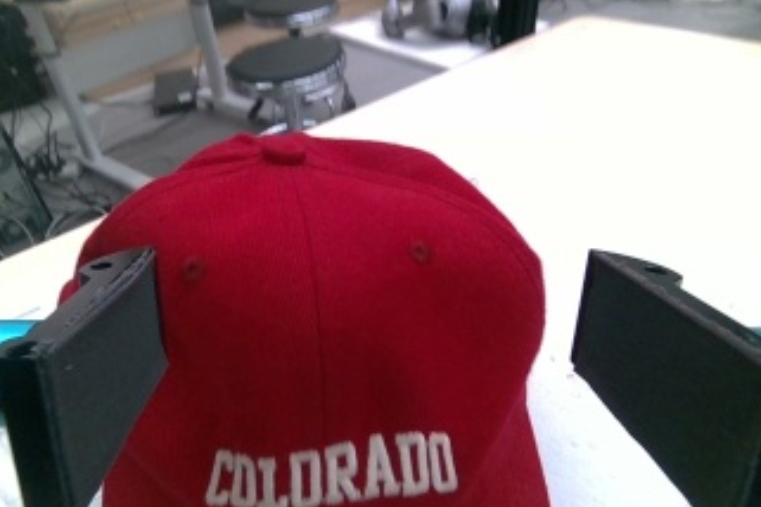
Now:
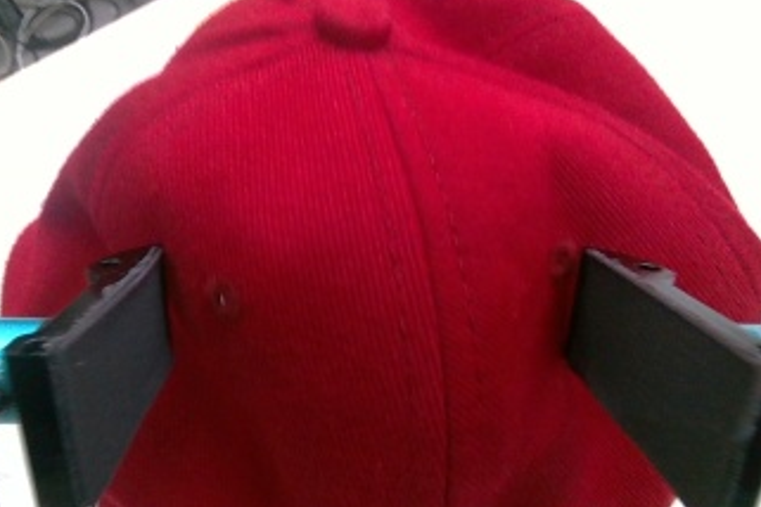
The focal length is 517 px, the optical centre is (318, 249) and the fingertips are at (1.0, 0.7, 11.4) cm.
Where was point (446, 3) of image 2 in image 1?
[353, 149]
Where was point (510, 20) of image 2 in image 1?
[391, 157]
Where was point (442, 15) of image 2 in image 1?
[351, 154]
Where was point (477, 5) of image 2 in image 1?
[371, 150]
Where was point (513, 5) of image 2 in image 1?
[392, 151]
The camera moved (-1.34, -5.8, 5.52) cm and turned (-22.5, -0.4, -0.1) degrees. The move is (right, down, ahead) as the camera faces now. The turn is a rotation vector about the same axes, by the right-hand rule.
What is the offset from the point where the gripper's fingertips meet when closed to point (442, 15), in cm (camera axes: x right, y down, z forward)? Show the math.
Same point in image 1: (351, 154)
Lens distortion: small
Corrected for the turn = (351, 154) rotated by (22.5, 0.4, 0.1) degrees = (361, -86)
Shift in y = -86 - 15 = -101 px
Pixels from centre = -86 - 249 = -335 px
Depth = (focal length · move down - pixels from centre · move ahead) / shift = (517 · (-5.8) - (-335) · 5.52) / (-101) = (-2998.6 - (-1849.2)) / (-101) = -1149.4 / (-101) = 11.4 cm
Right of the camera = (x - centre x) · depth / focal length = (442 - 318) · 11.4 / 517 = 2.7 cm
Down from the camera = (y - centre y) · depth / focal length = (15 - 249) · 11.4 / 517 = -5.2 cm
Offset = (right, down, depth) - fingertips = (2.7, -5.2, 11.4) - (1.0, 0.7, 11.4) = (1.7, -5.9, 0.0) cm
Between the fingers? no
